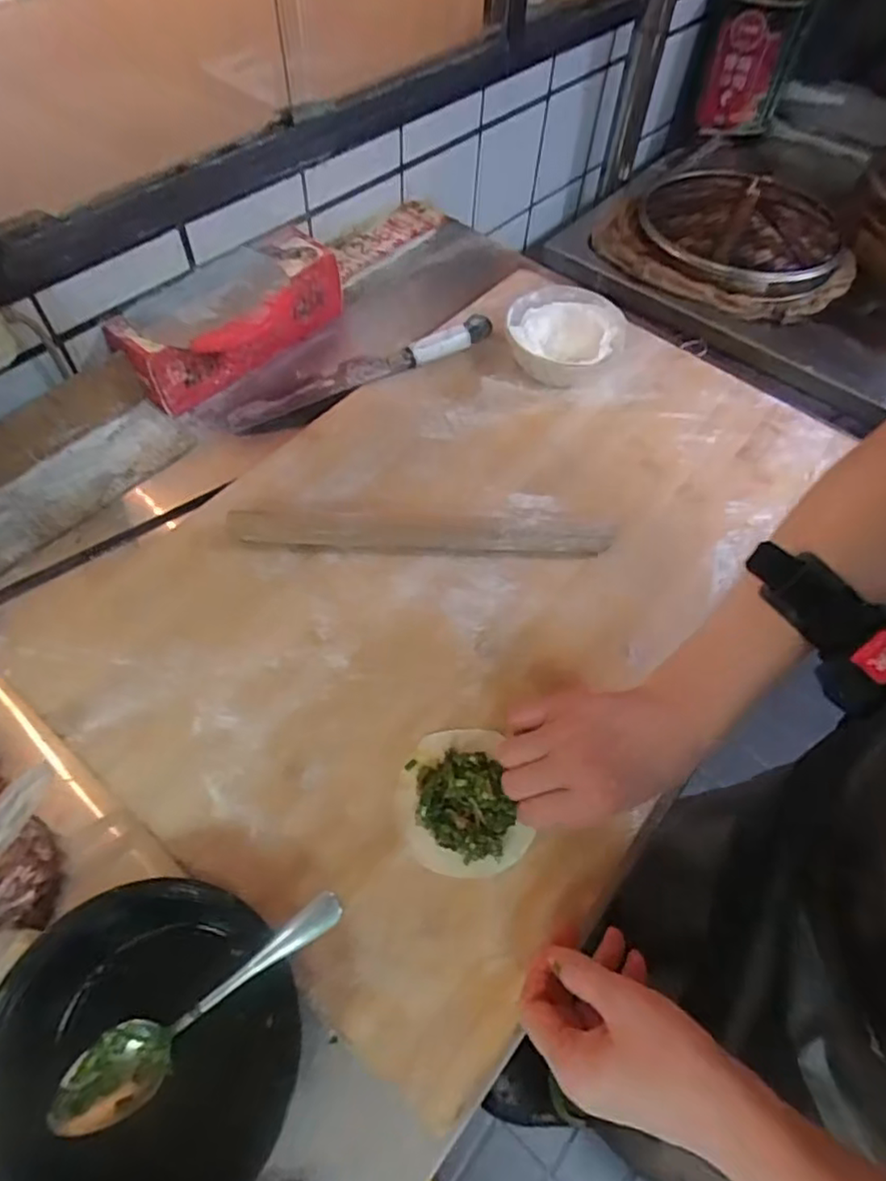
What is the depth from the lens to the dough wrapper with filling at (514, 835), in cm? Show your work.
Edge pixels: (467, 729), (467, 879)
Physical span across the line of sight: about 10.1 cm
Span in pixels = 879 - 729 = 150 px
Focal length: about 630 px
Depth = focal length * physical span / span in pixels = 630 * 10.1 / 150 = 42.4 cm
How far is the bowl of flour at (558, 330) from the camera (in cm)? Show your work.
Edge pixels: (506, 334), (625, 334)
Physical span across the line of sight: about 12.1 cm
Span in pixels = 625 - 506 = 119 px
Depth = focal length * physical span / span in pixels = 630 * 12.1 / 119 = 64.1 cm
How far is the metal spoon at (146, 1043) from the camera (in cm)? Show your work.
Edge pixels: (64, 1136), (325, 893)
Physical span across the line of sight: about 20.3 cm
Span in pixels = sqrt((325 - 64)^2 + (1136 - 893)^2) = 357 px
Depth = focal length * physical span / span in pixels = 630 * 20.3 / 357 = 35.8 cm
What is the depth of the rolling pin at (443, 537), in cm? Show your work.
Edge pixels: (226, 527), (613, 539)
Physical span across the line of sight: about 32.6 cm
Span in pixels = sqrt((613 - 226)^2 + (539 - 527)^2) = 387 px
Depth = focal length * physical span / span in pixels = 630 * 32.6 / 387 = 53.1 cm
